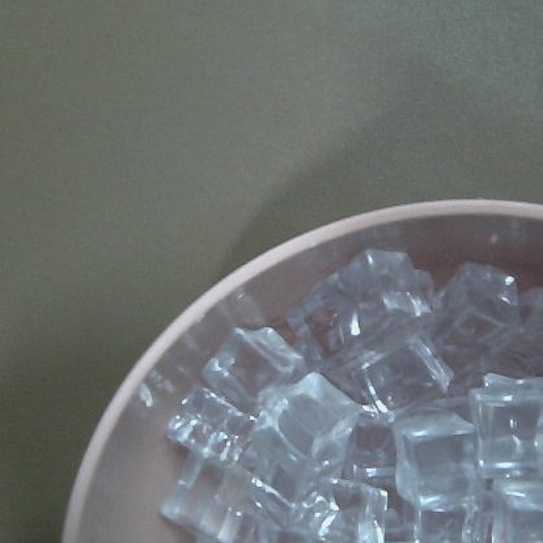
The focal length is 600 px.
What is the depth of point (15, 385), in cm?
24.4
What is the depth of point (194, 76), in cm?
23.3
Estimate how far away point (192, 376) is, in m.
0.184
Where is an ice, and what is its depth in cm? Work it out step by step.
Location: (257, 360)
Endpoints: (225, 397), (281, 337)
Span in pixels = √((281 − 225)² + (397 − 337)²) = 82 px
True span ≈ 2.6 cm
Distance from the camera = focal length × true span ÷ span in pixels = 600 × 2.6 ÷ 82 = 19.0 cm
